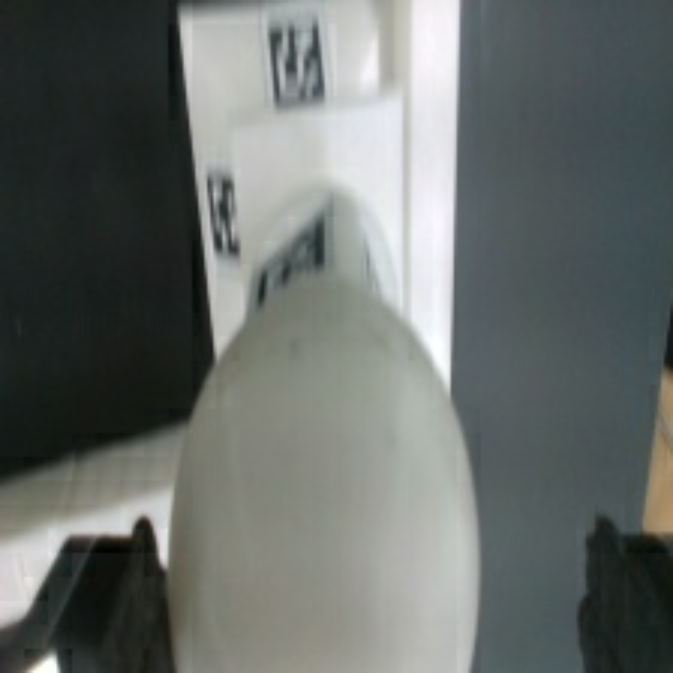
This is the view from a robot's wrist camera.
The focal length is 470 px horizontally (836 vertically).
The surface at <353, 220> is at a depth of 14.7 cm.
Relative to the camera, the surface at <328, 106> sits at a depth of 14.7 cm.
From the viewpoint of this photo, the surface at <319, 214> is 14.6 cm away.
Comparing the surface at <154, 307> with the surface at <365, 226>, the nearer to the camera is the surface at <365, 226>.
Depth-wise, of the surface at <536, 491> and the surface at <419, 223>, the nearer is the surface at <419, 223>.
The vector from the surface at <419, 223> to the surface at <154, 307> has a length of 11.8 cm.
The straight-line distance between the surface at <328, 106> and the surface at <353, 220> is 2.1 cm.
